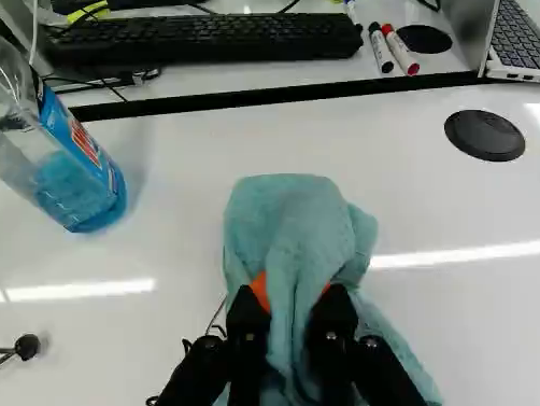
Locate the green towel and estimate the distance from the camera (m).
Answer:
(297, 229), 0.135 m

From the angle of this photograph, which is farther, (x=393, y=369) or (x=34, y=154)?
(x=34, y=154)

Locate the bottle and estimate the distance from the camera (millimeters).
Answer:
[70,158], 212 millimeters

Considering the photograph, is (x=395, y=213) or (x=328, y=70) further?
(x=328, y=70)

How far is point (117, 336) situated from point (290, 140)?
10.14 inches

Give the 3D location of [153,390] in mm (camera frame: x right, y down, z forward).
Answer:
(-83, 133, 173)

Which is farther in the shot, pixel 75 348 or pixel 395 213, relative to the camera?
pixel 395 213

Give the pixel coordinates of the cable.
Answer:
[27,346]

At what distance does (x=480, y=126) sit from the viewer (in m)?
0.305

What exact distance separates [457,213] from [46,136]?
34.7 centimetres

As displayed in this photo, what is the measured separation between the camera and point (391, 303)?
0.195 m

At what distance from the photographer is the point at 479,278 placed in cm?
20.0

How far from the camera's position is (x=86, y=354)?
0.191 meters

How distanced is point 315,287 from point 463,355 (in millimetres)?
148

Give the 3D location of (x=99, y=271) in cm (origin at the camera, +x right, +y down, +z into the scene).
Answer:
(-15.1, 6.2, 23.3)

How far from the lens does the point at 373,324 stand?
134mm

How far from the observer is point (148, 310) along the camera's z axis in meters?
0.208

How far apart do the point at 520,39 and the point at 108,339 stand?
0.654 meters

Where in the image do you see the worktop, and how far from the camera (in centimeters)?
[516, 344], 16.8 centimeters

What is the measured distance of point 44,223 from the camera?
270 millimetres

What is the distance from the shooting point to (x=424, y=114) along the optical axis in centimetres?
32.7
